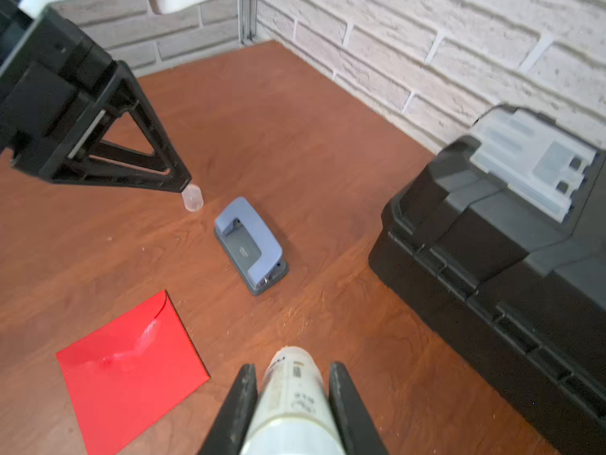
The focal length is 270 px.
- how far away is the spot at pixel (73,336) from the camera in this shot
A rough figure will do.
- 27 centimeters.
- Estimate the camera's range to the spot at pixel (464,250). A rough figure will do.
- 25 centimeters.
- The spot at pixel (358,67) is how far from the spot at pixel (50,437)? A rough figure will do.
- 69 centimeters.
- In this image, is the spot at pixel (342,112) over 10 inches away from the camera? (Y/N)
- Y.
